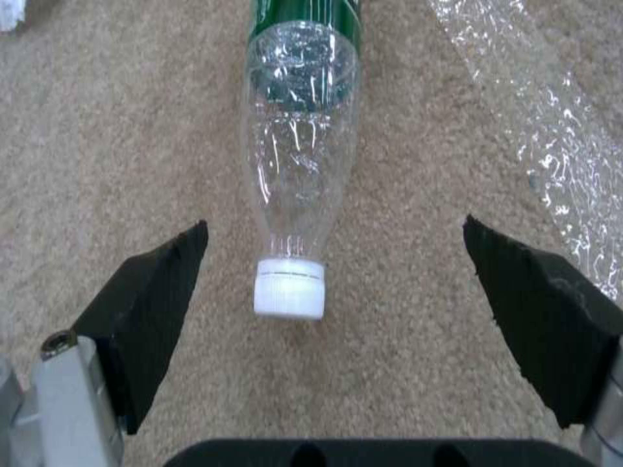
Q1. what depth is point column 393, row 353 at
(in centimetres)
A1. ~16.3 centimetres.

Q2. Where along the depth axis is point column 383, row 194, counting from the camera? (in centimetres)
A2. ~18.1 centimetres.

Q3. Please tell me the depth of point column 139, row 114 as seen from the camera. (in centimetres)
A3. ~22.5 centimetres.

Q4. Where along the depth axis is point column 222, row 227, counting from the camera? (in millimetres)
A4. ~195 millimetres.

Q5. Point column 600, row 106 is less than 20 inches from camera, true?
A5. Yes.

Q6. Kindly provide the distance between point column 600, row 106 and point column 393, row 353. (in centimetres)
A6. ~14.9 centimetres.

